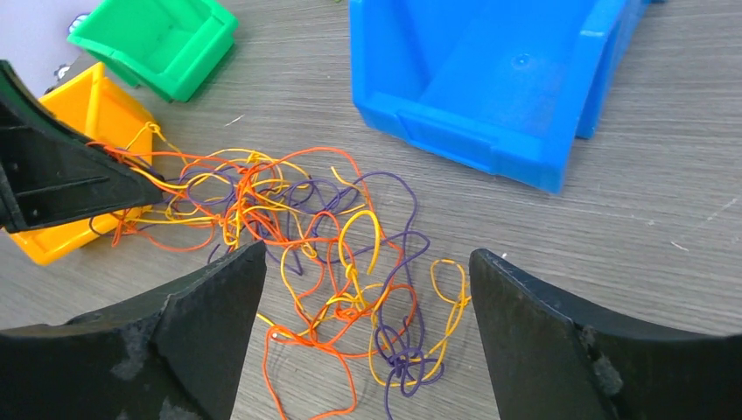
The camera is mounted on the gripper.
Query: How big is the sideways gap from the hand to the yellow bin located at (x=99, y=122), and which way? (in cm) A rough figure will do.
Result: Should be 26 centimetres left.
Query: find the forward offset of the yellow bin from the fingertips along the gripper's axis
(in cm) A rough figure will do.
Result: About 21 centimetres, forward only.
